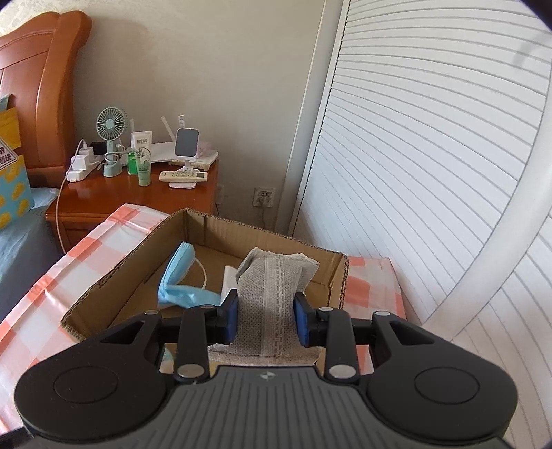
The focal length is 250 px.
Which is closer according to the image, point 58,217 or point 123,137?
point 58,217

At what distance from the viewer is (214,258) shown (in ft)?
1.274

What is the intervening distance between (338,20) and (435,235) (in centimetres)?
77.7

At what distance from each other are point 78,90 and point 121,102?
0.198 meters

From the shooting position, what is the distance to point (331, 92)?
0.740 m

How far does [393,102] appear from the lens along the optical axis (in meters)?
0.440

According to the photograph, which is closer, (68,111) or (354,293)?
(354,293)

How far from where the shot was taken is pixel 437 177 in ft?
1.122

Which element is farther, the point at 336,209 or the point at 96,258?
the point at 336,209

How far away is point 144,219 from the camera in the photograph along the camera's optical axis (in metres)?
0.451

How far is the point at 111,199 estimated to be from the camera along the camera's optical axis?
1.916 ft

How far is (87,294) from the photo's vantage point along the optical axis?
21.9cm

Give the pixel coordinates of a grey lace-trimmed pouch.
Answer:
(273, 301)

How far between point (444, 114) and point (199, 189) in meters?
0.606

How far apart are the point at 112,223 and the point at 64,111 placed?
1.674ft

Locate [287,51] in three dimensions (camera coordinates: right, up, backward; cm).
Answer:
(6.8, 63.1, -70.8)

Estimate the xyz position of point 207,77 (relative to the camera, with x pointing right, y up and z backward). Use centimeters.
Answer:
(-20.3, 53.9, -73.4)

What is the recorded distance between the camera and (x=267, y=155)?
3.123 ft
